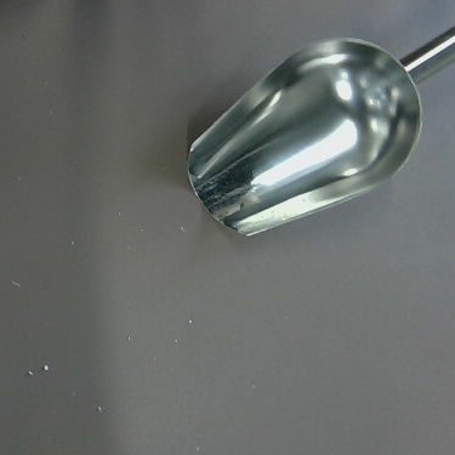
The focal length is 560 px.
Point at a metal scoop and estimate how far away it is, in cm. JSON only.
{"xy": [308, 132], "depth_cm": 35.4}
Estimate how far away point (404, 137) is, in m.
0.345
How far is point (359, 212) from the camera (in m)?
0.379
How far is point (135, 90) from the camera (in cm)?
38.0
